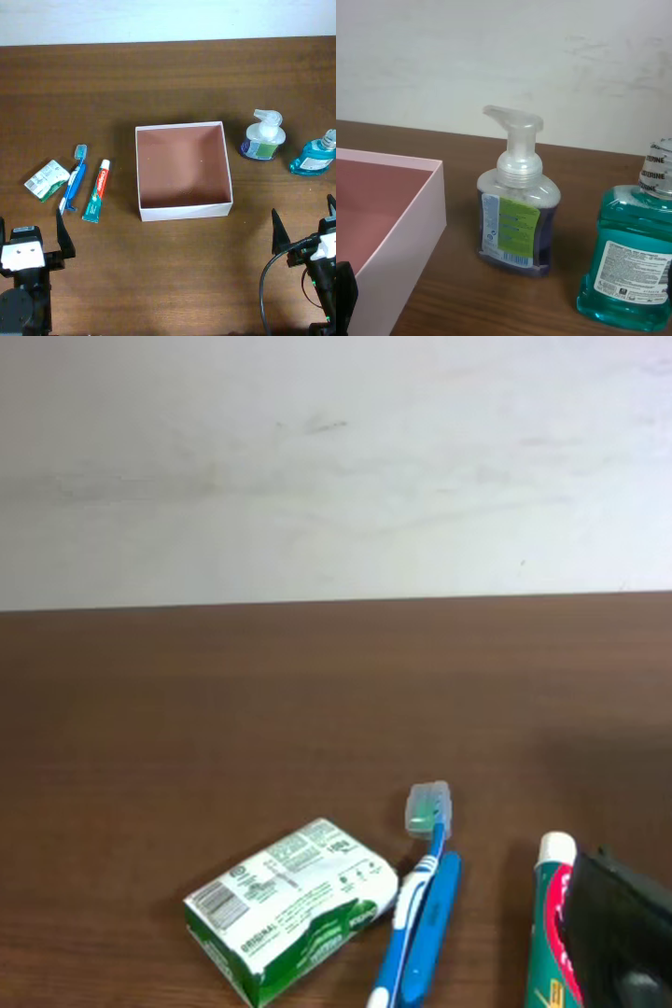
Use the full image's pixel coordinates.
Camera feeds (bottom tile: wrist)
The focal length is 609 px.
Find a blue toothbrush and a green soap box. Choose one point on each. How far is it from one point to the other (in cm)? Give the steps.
Blue toothbrush: at (401, 938), depth ~ 25.7 cm
Green soap box: at (290, 908), depth ~ 25.8 cm
Difference across the image ~ 4.9 cm
Depth difference = 25.8 - 25.7 = 0.1 cm
Total distance = sqrt(difference across the image**2 + depth difference**2) = sqrt(4.9**2 + 0.1**2) = 4.9 cm
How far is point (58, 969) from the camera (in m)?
0.278
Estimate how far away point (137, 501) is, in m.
0.608
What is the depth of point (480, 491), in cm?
56.0
